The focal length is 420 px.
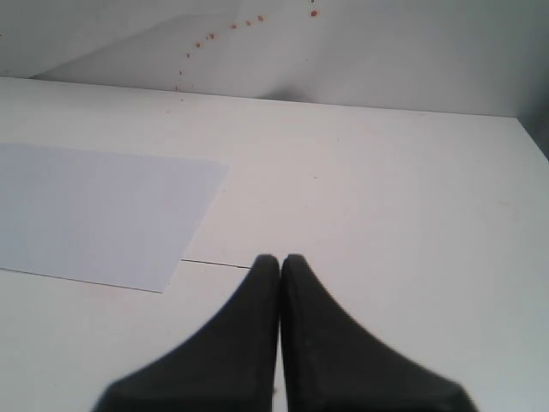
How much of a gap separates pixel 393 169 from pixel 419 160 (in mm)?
45

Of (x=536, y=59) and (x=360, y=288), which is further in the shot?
(x=536, y=59)

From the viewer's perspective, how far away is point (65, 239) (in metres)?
0.40

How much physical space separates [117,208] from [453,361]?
335 mm

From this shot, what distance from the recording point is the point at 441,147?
58.0 centimetres

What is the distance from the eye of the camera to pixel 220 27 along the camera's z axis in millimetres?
648

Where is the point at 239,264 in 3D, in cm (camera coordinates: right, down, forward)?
(-3.0, 6.8, 37.6)

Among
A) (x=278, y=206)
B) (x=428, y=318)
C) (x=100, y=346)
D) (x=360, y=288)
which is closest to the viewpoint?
(x=100, y=346)

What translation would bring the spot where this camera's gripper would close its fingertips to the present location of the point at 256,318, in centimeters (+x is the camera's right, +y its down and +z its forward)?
(-0.5, -0.9, -4.0)

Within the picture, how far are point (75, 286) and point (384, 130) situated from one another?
45.3cm

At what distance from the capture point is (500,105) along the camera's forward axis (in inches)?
26.09

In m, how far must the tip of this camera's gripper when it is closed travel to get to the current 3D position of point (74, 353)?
0.24

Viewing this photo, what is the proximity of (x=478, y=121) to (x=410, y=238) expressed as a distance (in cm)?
33.9

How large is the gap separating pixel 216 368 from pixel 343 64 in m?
0.65

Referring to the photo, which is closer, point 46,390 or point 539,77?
point 46,390

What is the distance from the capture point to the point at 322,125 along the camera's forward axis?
62.6 centimetres

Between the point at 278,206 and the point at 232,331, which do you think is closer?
the point at 232,331

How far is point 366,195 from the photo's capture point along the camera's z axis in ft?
1.56

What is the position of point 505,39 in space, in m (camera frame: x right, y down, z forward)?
(0.329, -0.210, 0.606)

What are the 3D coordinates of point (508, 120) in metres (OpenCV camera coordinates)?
(0.364, -0.105, 0.662)

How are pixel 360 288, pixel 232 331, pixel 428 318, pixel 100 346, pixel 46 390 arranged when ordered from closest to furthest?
pixel 232 331 < pixel 46 390 < pixel 100 346 < pixel 428 318 < pixel 360 288

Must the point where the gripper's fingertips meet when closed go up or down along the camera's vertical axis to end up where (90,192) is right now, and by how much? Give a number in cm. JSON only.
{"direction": "up", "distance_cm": 2.9}

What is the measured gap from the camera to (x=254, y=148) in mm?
558

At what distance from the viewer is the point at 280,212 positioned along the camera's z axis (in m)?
0.44

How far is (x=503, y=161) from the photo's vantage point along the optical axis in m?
0.55

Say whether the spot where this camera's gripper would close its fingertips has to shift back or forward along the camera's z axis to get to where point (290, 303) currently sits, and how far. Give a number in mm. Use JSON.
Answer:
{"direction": "back", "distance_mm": 31}

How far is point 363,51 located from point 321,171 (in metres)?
0.24
